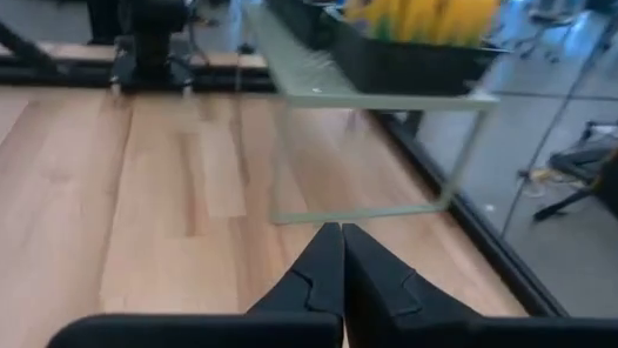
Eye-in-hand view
### For this image, determine the depth of the spot at [490, 155]. I need it in centimetres.
It's 244.0 centimetres away.

### between the spot at [329, 307] and the spot at [401, 29] which is further from camera
The spot at [401, 29], by depth.

### Taking depth into account, what's the distance between the spot at [401, 29] and the spot at [438, 108]? I need it in centimetres.
Approximately 9.0 centimetres.

### The spot at [438, 108] — depth? I need it in centimetres.
37.7 centimetres, roughly.

### Checking: how far is the spot at [329, 307] from the spot at [94, 268]? I need it in centimetres.
Estimated: 34.1 centimetres.

